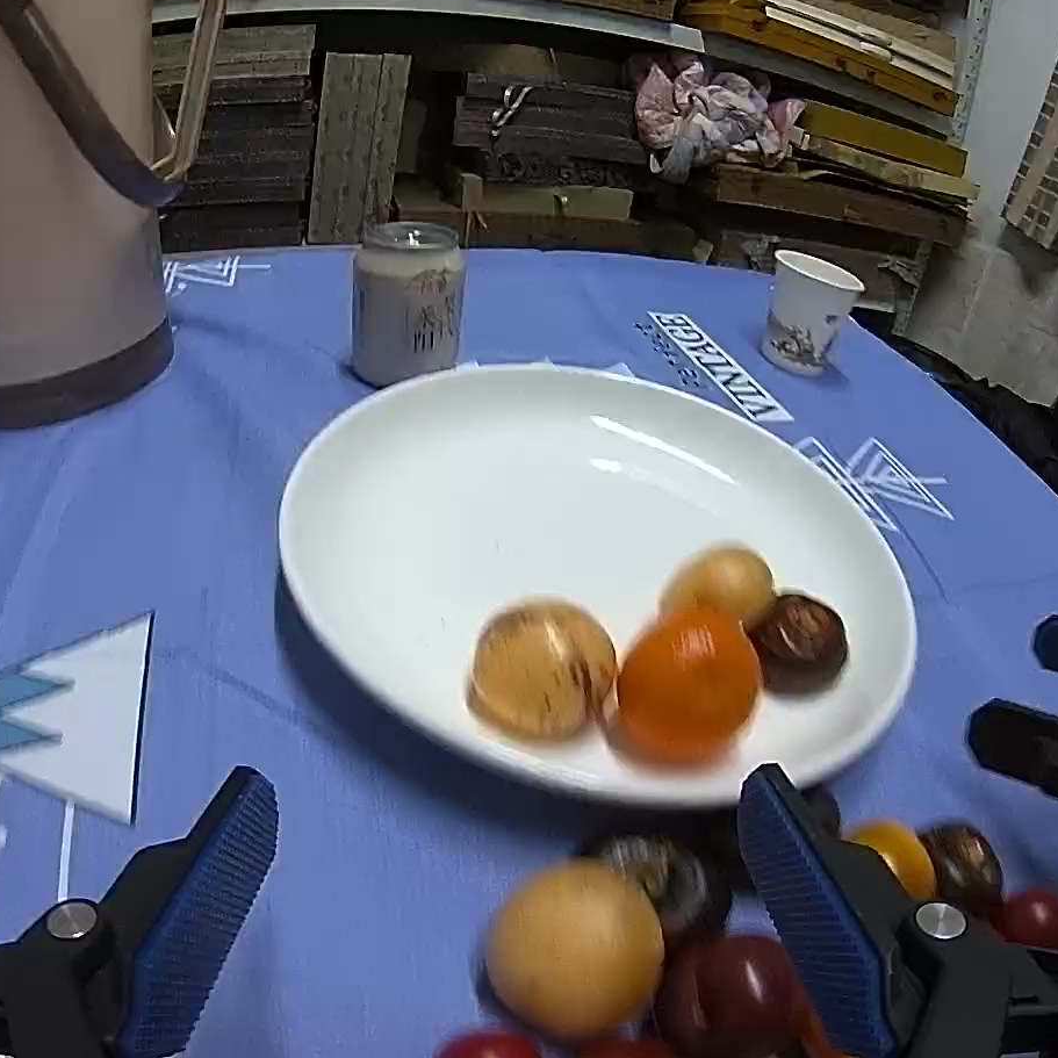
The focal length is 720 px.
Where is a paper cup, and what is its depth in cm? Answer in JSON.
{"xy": [812, 290], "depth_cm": 46.2}
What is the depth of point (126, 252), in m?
0.334
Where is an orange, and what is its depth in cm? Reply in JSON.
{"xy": [690, 678], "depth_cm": 20.9}
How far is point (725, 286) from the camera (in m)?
0.641
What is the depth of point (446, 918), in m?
0.186
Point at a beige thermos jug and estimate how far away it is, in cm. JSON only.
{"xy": [44, 175], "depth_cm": 26.4}
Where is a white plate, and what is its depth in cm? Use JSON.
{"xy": [477, 490], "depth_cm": 32.5}
